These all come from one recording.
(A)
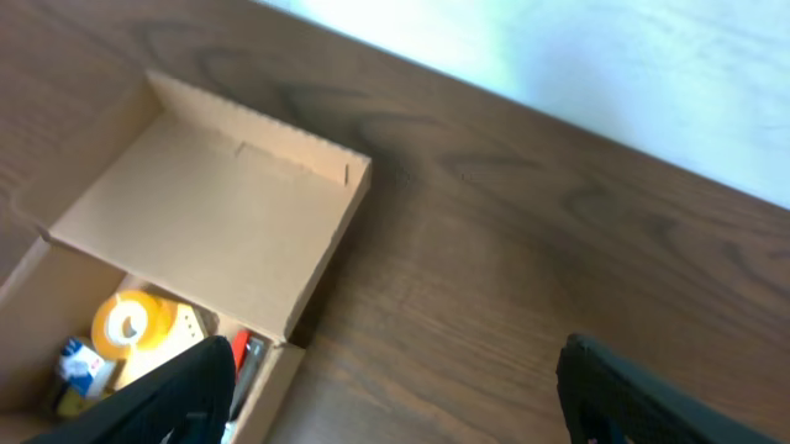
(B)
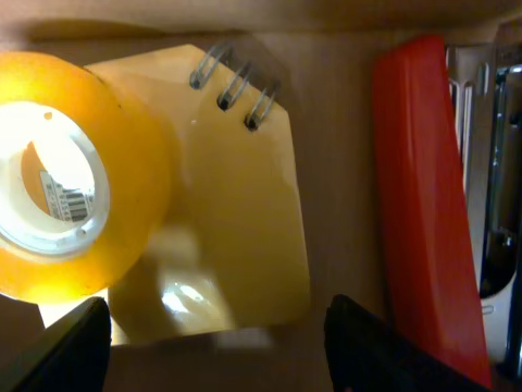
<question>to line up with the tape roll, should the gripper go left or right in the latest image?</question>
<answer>left</answer>
